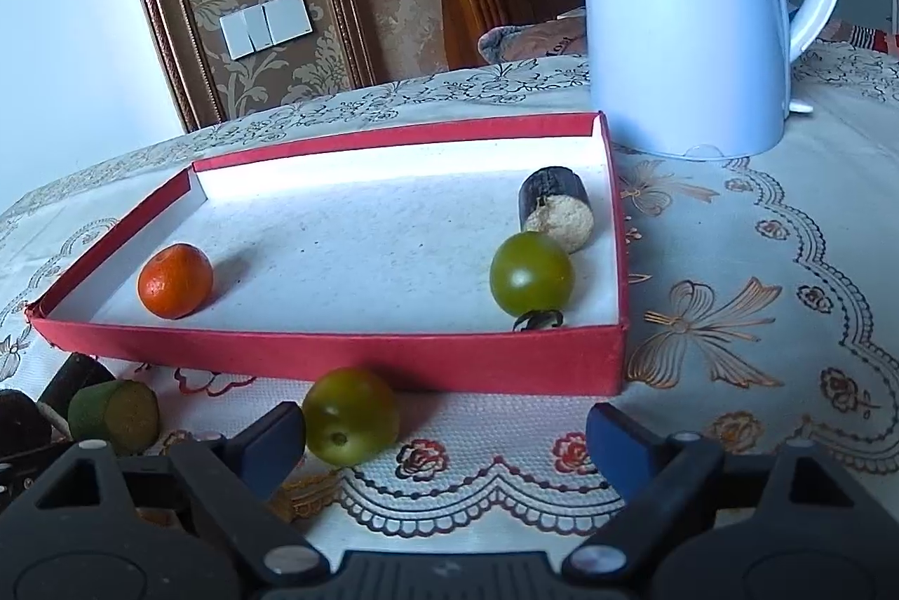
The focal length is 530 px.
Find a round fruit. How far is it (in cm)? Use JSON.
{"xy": [531, 271], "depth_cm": 19.2}
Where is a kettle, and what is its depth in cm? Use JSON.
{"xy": [693, 14], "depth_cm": 26.1}
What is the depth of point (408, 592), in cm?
5.1
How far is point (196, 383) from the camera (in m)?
0.217
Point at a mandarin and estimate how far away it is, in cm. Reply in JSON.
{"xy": [175, 281], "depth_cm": 24.7}
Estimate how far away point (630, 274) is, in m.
0.222
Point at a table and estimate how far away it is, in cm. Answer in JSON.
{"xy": [788, 395], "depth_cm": 14.9}
